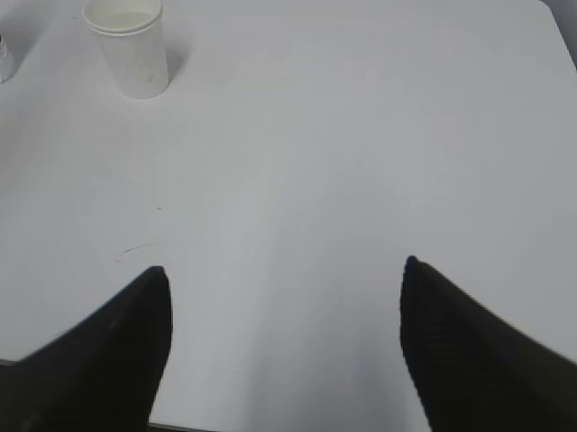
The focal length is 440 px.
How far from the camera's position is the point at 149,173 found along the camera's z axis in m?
0.417

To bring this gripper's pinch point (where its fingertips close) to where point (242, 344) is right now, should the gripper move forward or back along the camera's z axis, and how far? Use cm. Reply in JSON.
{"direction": "forward", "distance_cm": 20.4}

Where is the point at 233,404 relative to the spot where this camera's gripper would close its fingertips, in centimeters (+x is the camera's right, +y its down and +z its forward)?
(-3.7, 11.3, 17.9)

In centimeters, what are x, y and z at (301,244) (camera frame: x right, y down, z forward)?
(0.9, 3.8, 37.7)

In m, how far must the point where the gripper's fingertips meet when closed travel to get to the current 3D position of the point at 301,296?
0.234

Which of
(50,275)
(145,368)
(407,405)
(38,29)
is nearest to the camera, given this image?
(145,368)

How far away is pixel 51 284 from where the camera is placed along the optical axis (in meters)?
0.346

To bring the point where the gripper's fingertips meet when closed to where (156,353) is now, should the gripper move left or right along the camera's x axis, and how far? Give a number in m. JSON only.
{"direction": "left", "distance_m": 0.031}

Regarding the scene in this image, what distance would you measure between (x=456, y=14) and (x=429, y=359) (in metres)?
0.603

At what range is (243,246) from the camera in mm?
374

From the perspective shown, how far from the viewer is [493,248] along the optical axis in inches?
15.02

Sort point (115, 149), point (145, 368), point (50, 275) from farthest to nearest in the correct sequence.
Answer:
point (115, 149), point (50, 275), point (145, 368)

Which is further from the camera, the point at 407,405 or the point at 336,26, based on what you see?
the point at 336,26

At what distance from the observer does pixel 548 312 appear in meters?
0.348

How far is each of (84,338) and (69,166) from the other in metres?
0.381

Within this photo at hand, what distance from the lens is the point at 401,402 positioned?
30.5 cm

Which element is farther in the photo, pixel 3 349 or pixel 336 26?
pixel 336 26

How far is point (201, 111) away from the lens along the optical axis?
1.543 feet

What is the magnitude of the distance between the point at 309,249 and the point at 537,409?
31.3cm

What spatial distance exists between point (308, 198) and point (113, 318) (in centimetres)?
32.3

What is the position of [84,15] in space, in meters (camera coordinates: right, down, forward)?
(-0.185, -0.165, 0.400)

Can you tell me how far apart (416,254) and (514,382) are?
1.035 feet

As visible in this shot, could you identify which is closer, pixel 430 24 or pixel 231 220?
pixel 231 220

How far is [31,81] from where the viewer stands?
19.17 inches

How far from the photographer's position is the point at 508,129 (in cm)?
47.0

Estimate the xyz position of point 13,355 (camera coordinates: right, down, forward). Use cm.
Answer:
(-19.5, 11.0, 31.3)

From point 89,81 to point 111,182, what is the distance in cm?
15.2
